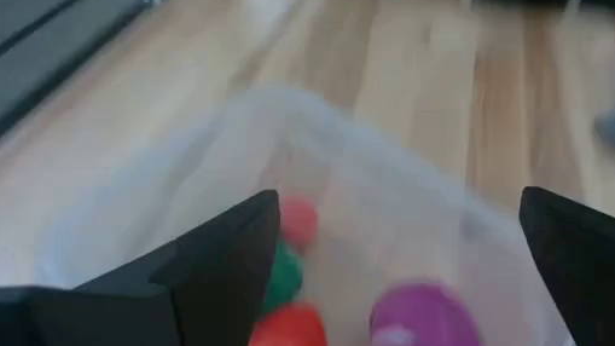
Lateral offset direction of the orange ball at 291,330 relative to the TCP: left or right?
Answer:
That's left.
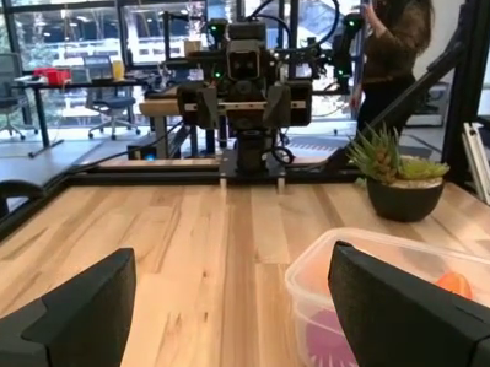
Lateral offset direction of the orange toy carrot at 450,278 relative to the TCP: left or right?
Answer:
That's right.
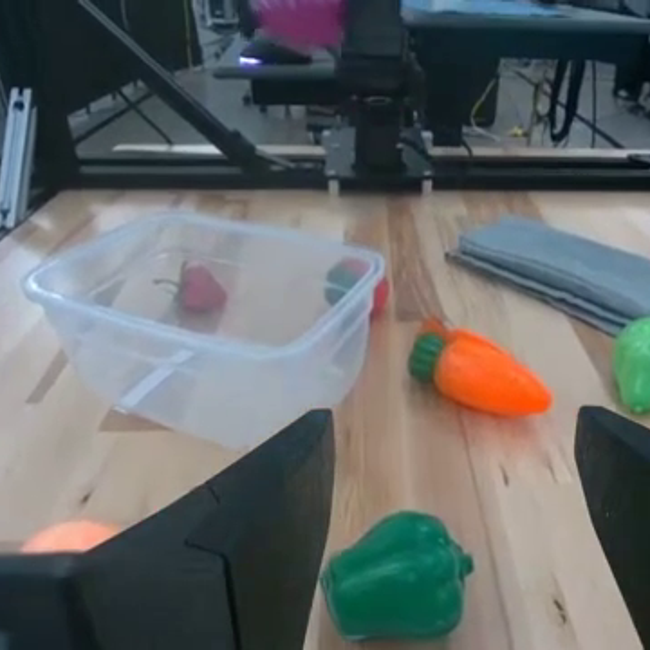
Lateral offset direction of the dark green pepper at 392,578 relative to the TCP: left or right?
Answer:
That's left.
